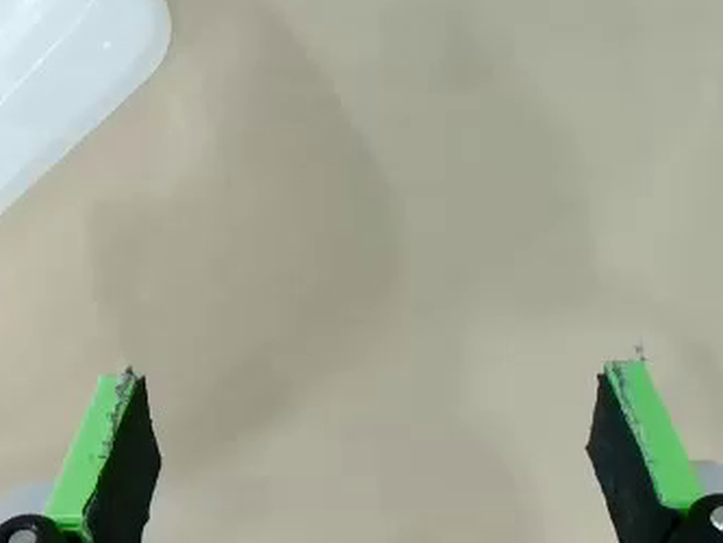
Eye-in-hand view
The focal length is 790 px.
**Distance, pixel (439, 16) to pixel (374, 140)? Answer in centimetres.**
4.5cm

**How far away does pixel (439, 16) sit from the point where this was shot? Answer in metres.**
0.241m

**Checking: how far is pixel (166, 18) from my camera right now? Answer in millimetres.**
234mm

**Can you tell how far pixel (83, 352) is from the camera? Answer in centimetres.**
25.7cm

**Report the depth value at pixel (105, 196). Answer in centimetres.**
25.6cm

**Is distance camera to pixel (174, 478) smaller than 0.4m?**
Yep

